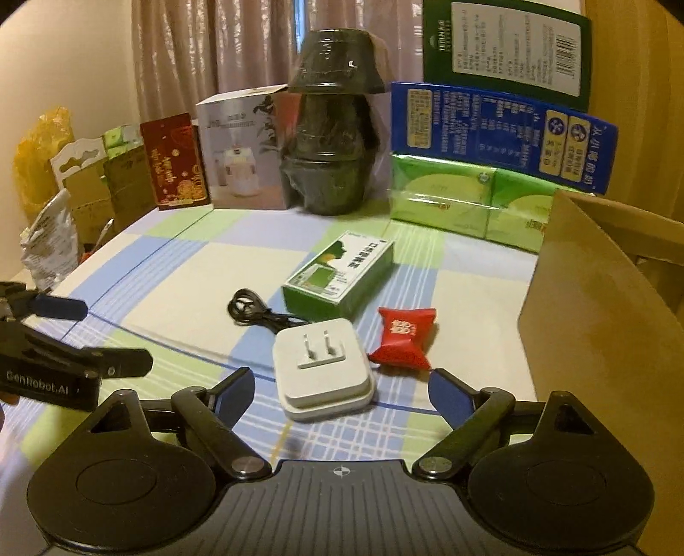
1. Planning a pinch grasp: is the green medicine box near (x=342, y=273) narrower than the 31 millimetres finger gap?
No.
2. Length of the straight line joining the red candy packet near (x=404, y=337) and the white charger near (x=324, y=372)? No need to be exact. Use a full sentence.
The distance from the red candy packet to the white charger is 63 millimetres.
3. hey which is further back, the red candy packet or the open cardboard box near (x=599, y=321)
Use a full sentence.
Of the red candy packet and the open cardboard box near (x=599, y=321), the one with the larger depth is the red candy packet.
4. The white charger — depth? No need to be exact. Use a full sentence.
The range from the camera to the white charger is 195 millimetres.
